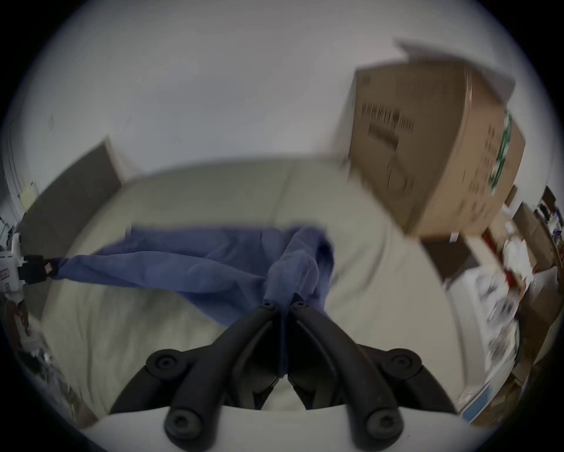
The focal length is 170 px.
In this image, the depth of the spot at pixel (299, 101) is roughly 622 mm.
As the crow flies, the spot at pixel (406, 281) to the spot at pixel (299, 101) is 789 mm.
The vector from the spot at pixel (345, 143) to the spot at pixel (250, 153) has a length of 495 mm.
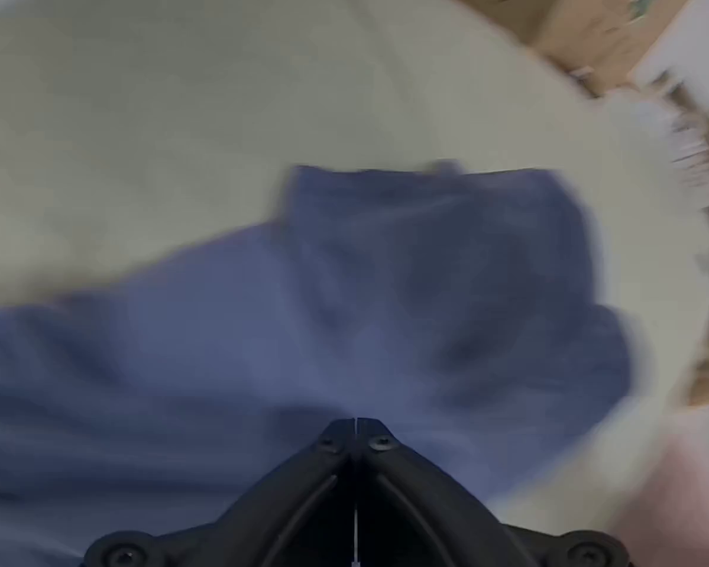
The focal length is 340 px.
In this image, the depth of the spot at pixel (531, 97) is roughly 361 mm.
As the crow flies, the spot at pixel (366, 174) to the spot at pixel (202, 265) is 116 mm.
The vector from the spot at pixel (334, 65) to the spot at pixel (531, 97) has a length of 271 mm.
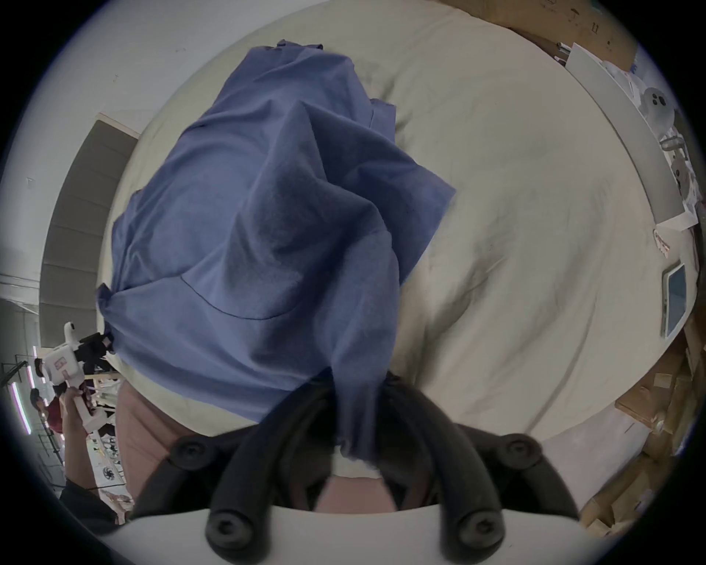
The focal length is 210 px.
In this image, the depth of the spot at pixel (448, 441) is roughly 48 mm.
As the crow flies, the spot at pixel (433, 432) to the spot at pixel (436, 445) is 6 mm.
